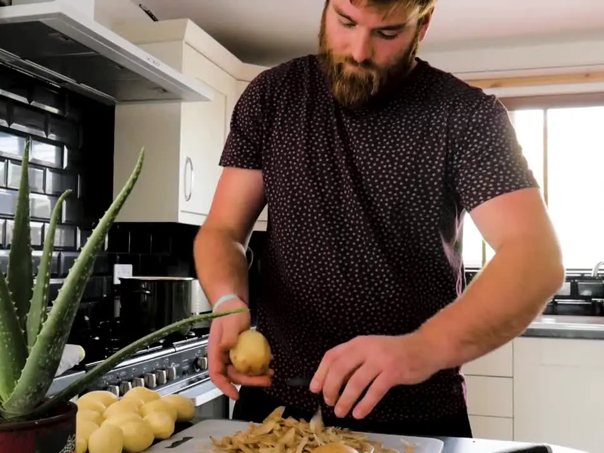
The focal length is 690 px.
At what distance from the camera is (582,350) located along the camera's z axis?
9.61 feet

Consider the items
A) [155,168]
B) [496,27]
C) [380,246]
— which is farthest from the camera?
[496,27]

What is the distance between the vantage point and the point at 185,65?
2.72m

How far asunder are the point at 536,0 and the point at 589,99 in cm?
84

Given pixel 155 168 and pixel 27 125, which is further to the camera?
pixel 155 168

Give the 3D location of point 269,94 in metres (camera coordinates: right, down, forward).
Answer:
(-0.06, -0.26, 1.36)

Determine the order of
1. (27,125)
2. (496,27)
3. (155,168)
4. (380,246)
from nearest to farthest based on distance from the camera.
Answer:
(380,246)
(27,125)
(155,168)
(496,27)

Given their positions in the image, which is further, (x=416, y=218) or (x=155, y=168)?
(x=155, y=168)

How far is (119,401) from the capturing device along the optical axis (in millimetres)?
951

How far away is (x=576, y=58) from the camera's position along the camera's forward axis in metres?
3.42

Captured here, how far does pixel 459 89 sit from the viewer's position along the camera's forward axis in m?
1.25

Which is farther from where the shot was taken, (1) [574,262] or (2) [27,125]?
(1) [574,262]

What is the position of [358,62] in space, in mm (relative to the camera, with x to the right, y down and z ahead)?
(100, -291, 1223)

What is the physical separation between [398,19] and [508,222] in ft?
1.30

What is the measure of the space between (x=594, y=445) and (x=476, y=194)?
87.3 inches

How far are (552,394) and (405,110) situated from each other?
6.99 feet

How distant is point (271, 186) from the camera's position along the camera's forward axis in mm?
1309

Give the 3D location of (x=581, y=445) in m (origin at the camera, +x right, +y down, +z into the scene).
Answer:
(1.17, 0.92, 2.91)

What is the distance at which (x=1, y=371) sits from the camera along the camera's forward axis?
0.45 m

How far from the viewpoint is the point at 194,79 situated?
256cm

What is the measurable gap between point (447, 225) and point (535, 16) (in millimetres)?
2227

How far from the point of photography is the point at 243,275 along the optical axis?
1.25 metres

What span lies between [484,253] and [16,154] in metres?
2.48
